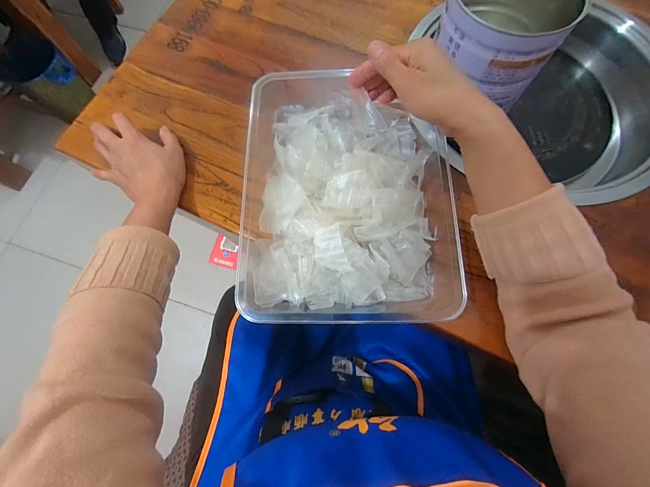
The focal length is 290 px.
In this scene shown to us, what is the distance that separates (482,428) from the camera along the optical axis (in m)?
0.462

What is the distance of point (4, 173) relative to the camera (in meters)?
1.276

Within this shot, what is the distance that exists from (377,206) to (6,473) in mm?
336

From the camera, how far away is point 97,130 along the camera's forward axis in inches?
14.64

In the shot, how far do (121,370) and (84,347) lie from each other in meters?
0.031

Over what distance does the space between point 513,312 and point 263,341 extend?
0.406 meters

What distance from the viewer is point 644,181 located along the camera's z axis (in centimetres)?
35.7

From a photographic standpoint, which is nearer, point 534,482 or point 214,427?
point 534,482

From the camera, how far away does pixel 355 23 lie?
1.544 ft

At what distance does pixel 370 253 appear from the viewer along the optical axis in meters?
0.310

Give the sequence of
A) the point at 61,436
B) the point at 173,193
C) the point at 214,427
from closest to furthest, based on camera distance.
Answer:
the point at 61,436
the point at 173,193
the point at 214,427

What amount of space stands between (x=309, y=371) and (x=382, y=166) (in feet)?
1.180

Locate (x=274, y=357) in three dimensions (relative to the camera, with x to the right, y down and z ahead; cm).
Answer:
(-9.3, 21.1, 53.7)

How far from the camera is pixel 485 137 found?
0.820ft

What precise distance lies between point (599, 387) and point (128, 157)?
1.685 ft

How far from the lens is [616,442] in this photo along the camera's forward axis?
0.187m

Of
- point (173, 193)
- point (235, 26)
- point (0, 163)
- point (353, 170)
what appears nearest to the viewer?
point (353, 170)

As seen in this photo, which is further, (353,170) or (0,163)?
(0,163)

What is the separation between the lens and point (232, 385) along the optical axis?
478 millimetres

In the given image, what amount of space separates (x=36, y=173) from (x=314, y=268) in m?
1.686

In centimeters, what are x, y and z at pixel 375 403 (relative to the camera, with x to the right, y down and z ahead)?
(6.9, 22.0, 40.1)

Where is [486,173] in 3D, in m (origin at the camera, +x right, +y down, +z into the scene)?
(0.150, -0.065, 0.271)

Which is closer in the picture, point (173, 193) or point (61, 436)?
point (61, 436)
